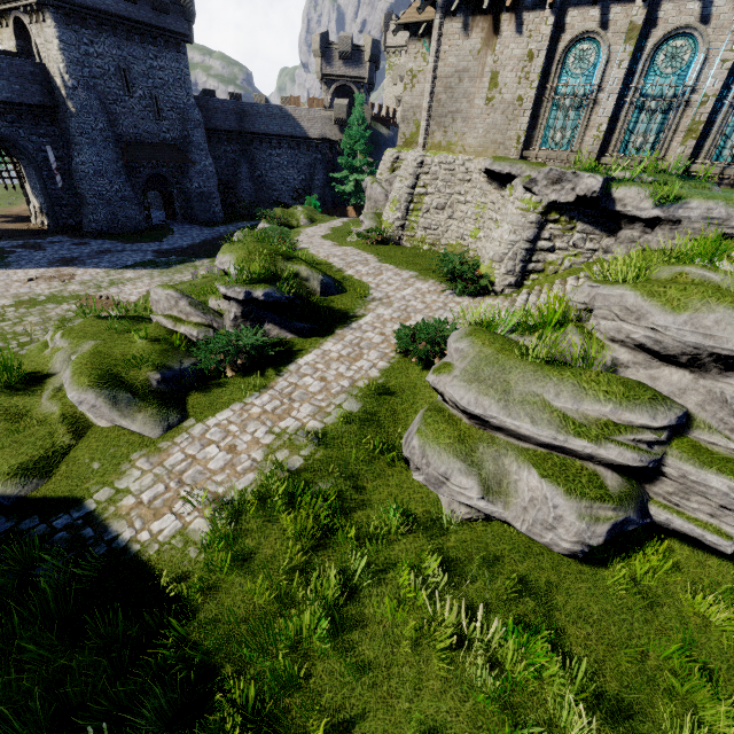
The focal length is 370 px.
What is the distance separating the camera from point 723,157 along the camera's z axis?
13.4 meters

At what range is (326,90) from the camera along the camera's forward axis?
40156mm

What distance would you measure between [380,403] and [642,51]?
16.4 metres

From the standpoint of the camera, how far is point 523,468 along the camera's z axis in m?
5.27

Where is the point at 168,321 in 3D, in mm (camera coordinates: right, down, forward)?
(-5672, -1291, 10461)

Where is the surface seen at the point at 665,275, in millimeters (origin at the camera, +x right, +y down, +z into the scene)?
(5123, -1563, 6293)

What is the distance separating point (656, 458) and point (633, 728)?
3.15 m

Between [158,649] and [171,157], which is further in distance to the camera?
[171,157]

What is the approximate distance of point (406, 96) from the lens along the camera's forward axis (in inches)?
828

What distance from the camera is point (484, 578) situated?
18.0 ft

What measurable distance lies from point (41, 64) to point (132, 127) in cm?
596

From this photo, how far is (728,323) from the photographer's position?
486cm

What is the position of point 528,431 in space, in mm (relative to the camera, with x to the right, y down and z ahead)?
(2248, 904, 5121)

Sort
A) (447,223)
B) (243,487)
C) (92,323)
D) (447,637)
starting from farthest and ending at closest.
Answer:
(447,223) → (92,323) → (243,487) → (447,637)

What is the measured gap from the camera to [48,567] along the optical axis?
4.96m

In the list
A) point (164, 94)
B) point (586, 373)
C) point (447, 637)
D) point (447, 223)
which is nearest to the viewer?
point (447, 637)

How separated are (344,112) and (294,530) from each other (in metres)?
41.7

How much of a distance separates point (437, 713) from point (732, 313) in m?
6.21

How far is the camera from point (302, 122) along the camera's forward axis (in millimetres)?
37844

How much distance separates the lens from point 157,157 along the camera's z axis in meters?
31.3

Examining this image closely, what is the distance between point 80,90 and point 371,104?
111 ft

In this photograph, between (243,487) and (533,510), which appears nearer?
(533,510)

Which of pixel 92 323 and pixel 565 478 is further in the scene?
pixel 92 323
